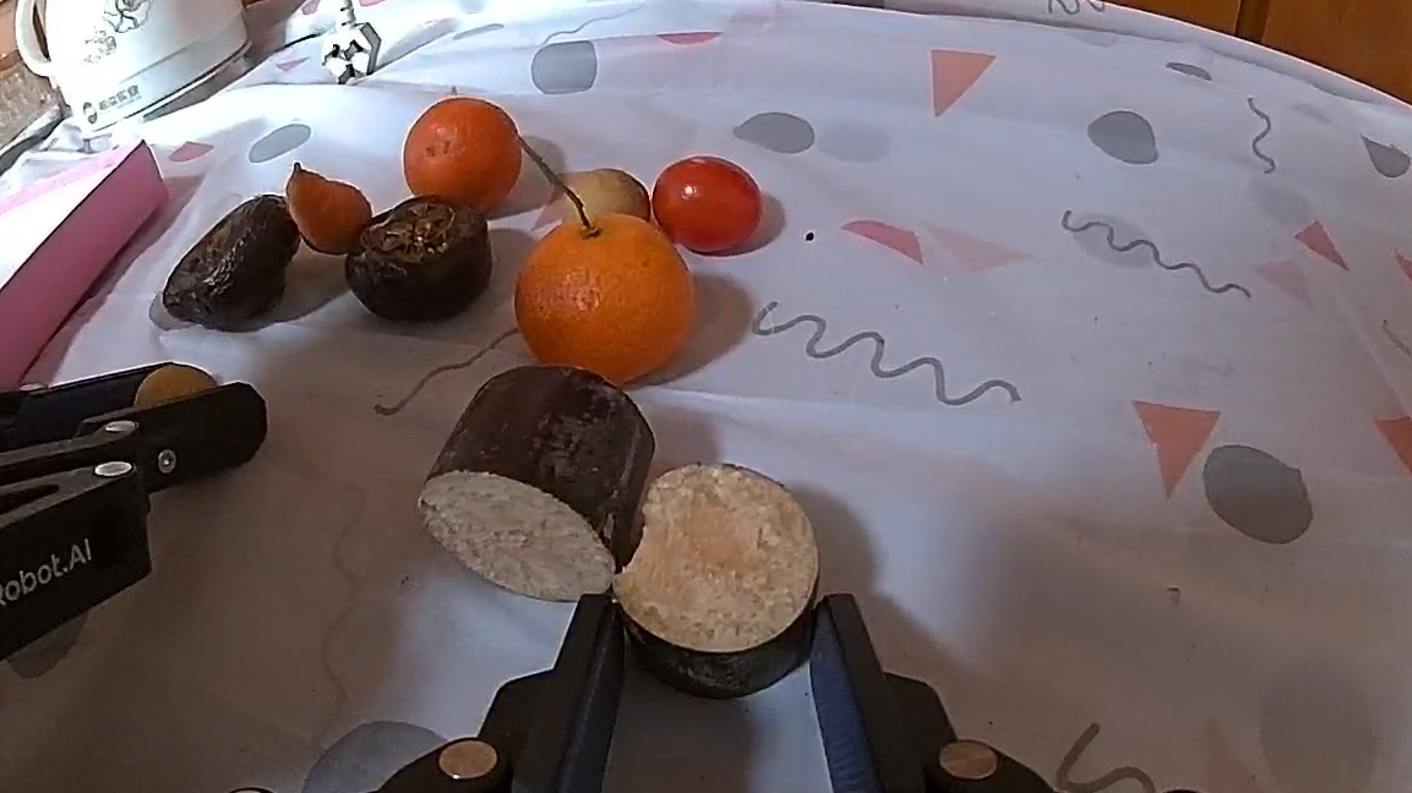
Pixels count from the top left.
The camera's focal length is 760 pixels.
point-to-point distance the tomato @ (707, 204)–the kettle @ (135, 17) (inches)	16.9
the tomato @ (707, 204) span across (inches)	1.2
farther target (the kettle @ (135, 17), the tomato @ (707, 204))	kettle
